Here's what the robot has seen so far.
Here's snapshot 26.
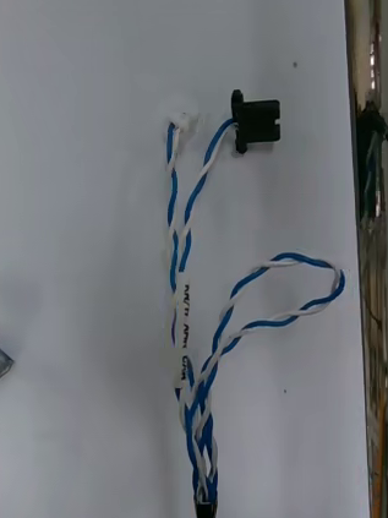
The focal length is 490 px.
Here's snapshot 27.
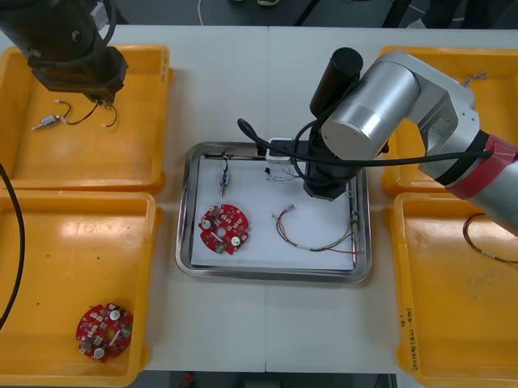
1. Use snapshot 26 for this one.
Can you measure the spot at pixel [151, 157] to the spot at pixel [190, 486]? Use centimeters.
9.0
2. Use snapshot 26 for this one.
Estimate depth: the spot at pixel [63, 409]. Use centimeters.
12.7
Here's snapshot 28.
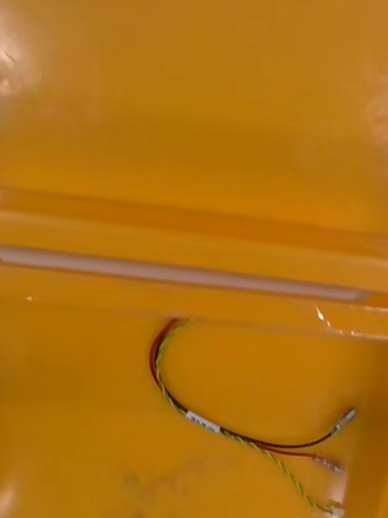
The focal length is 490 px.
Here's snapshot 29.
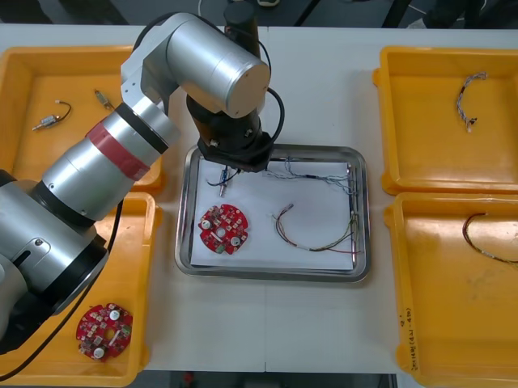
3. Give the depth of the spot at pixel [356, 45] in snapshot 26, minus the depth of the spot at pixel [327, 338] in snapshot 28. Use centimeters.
-17.6
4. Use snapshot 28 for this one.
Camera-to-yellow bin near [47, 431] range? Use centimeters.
29.7
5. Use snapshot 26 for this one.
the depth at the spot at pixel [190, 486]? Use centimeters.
13.1
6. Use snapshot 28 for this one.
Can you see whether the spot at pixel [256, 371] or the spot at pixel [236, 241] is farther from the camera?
spot at pixel [256, 371]
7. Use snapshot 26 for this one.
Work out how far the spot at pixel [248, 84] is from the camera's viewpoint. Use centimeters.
11.3
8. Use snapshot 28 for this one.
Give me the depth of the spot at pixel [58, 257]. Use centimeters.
21.6
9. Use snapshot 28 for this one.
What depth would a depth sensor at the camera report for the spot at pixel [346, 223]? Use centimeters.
27.3
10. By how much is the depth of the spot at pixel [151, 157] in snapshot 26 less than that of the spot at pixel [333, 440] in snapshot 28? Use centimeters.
18.1
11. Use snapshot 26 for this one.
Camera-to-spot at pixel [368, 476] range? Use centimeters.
12.9
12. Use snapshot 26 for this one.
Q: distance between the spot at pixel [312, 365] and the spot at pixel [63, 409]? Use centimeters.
6.8
